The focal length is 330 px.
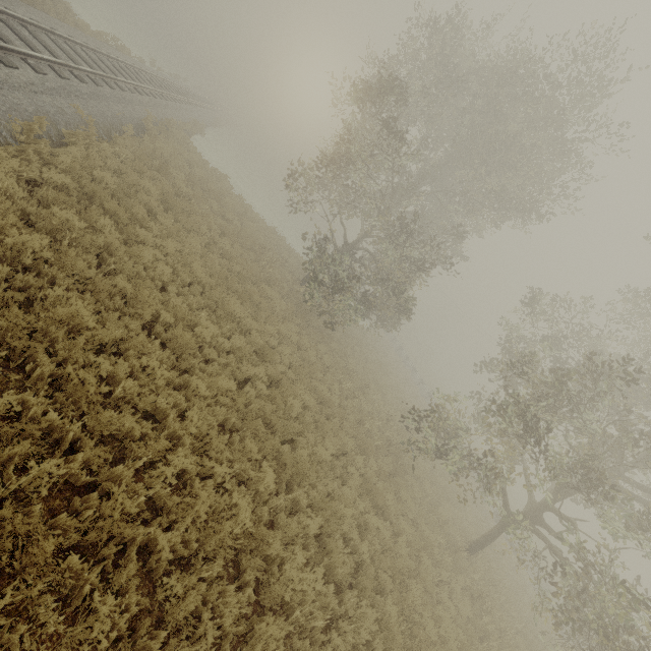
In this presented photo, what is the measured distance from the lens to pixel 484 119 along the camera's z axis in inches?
659

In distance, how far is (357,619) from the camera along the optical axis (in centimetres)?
660

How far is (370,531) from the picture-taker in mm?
8961

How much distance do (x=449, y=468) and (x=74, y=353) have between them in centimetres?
1110

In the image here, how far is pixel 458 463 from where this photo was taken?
11188mm

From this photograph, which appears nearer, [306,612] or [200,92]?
[306,612]

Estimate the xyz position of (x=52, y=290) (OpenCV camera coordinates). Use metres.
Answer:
(-4.91, -0.63, 5.86)

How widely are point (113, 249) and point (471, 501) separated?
23.5 meters

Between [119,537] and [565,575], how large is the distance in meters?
12.0

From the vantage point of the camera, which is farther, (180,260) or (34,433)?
(180,260)

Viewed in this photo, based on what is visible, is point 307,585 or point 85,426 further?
point 307,585

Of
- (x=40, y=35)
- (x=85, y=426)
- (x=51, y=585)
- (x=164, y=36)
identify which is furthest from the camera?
(x=164, y=36)

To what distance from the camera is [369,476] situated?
10805mm

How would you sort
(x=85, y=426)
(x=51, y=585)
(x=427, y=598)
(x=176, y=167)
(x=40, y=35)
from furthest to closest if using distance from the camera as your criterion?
(x=176, y=167)
(x=40, y=35)
(x=427, y=598)
(x=85, y=426)
(x=51, y=585)

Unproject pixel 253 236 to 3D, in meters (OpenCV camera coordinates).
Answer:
(-4.04, -5.02, 18.36)

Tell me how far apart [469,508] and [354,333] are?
13.0m

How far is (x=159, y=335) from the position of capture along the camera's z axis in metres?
7.51

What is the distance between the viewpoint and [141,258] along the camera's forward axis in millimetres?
8328

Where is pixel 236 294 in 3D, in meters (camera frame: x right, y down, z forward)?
(-3.16, -1.10, 11.54)

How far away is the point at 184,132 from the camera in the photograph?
23000 mm

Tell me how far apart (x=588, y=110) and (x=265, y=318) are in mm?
16890

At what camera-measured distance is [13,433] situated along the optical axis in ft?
13.4
